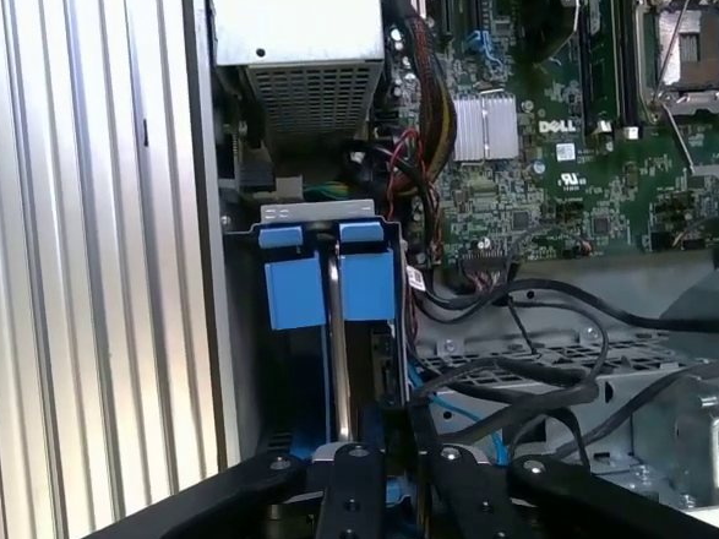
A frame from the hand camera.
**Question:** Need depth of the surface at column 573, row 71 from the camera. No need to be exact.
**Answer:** about 339 mm

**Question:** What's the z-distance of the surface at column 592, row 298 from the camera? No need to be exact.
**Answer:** about 344 mm

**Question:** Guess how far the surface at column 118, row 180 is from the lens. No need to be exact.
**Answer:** about 330 mm

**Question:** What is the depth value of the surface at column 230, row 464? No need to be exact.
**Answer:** about 174 mm

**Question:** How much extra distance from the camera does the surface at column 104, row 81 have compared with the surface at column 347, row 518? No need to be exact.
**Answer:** about 249 mm

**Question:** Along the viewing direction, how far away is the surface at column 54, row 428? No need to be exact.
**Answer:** about 324 mm

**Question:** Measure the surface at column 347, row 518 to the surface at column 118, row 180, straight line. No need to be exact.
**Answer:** about 316 mm

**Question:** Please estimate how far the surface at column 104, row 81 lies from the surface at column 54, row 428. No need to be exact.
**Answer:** about 240 mm

